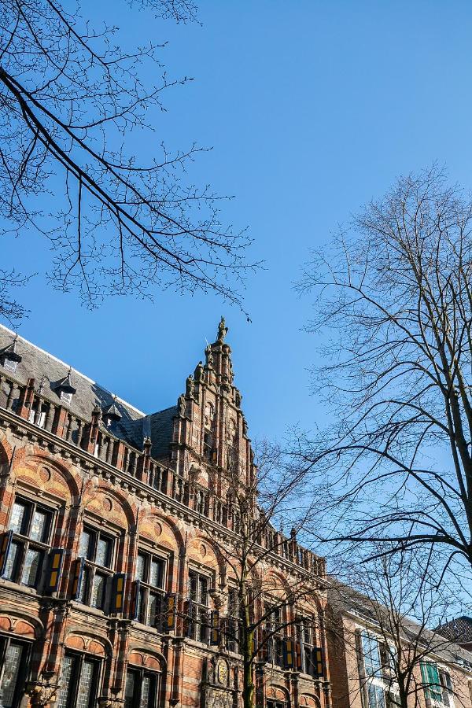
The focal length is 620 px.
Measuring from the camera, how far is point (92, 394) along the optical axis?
2508cm

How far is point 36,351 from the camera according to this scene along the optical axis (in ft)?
77.5

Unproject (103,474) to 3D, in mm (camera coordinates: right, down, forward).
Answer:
(-3909, 3561, 18375)

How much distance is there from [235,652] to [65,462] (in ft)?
32.0

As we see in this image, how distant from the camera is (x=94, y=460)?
1798cm

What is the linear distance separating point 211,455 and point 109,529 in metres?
7.46

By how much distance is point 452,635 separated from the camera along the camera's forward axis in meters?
28.8

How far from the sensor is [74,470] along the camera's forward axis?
17.4m

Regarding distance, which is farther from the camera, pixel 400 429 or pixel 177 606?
pixel 177 606

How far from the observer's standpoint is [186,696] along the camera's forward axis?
61.4 ft

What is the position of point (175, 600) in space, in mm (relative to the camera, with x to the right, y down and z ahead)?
(-1858, 7613, 19234)

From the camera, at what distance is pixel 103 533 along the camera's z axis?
1811 centimetres

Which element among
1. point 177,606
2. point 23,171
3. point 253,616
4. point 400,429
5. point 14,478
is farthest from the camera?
point 253,616

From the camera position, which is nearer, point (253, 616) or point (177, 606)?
point (177, 606)

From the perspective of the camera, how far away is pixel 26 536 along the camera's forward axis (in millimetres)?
15766

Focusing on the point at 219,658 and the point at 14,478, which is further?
the point at 219,658

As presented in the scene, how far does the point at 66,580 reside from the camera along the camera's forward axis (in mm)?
15969

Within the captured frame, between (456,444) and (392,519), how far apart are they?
5.00 feet

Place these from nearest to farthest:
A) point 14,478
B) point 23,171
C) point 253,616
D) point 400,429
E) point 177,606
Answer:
point 23,171 < point 400,429 < point 14,478 < point 177,606 < point 253,616

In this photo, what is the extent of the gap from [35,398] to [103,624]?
6378mm

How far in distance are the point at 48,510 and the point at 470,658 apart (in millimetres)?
45049

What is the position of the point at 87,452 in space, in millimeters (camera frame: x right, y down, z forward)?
(-4236, 2820, 17797)

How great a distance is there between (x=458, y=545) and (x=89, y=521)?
11.5 metres
